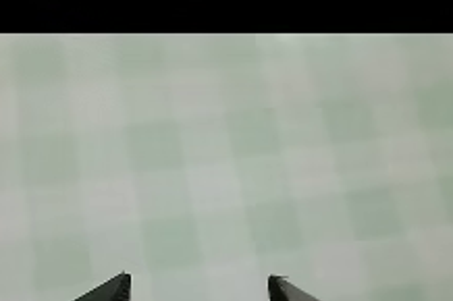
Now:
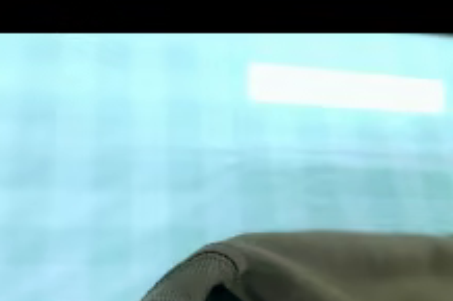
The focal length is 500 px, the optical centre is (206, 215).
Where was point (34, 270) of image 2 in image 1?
out of view
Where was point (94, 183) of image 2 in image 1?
[48, 287]
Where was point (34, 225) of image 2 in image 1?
out of view
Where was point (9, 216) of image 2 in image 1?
out of view
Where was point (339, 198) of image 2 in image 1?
[403, 240]
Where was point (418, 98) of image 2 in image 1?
out of view
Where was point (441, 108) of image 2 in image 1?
out of view
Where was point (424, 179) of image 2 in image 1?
out of view
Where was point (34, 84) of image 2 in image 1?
out of view
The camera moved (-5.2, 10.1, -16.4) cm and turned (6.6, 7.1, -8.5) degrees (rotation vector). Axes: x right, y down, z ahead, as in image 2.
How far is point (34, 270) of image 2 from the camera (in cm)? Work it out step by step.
Same point in image 1: out of view, so can't triangulate
Estimated depth ≈ 44.7 cm
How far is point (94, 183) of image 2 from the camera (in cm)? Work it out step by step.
Same point in image 1: (48, 287)
Lens distortion: small
Without the rotation = (48, 287) rotated by (-6.6, -7.1, 8.5) degrees = (-42, 321)
Parallax in y = 321 - 183 = 138 px
Pixels from centre = 321 - 215 = 106 px
Depth = (focal length * move down - pixels from centre * move ahead) / parallax = (500 * 10.1 - 106 * (-16.4)) / 138 = (5050 - (-1738.4)) / 138 = 6788.4 / 138 = 49.2 cm
